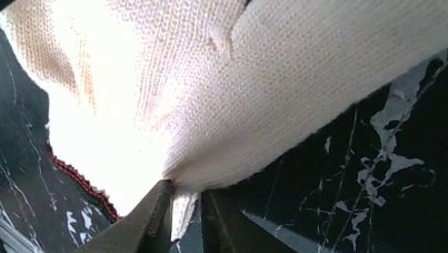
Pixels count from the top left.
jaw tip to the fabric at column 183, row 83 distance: 1.8 inches.
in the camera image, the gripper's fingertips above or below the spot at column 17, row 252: Above.
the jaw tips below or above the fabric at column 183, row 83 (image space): Below.
